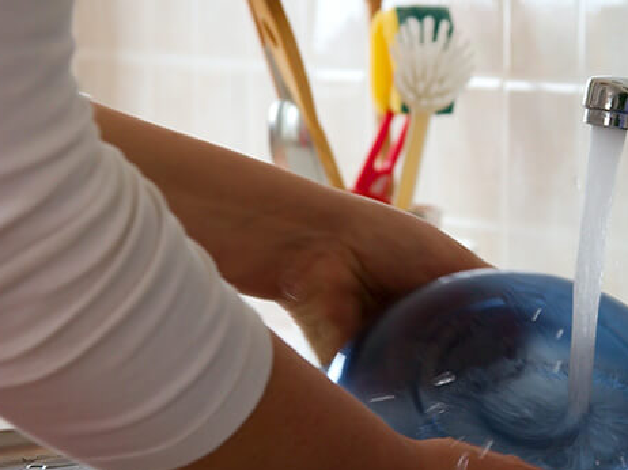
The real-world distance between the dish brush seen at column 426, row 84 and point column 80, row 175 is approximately 92 cm.
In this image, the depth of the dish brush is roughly 180 cm.
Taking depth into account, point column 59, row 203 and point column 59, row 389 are 7 cm apart.
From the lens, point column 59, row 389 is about 90 cm away.
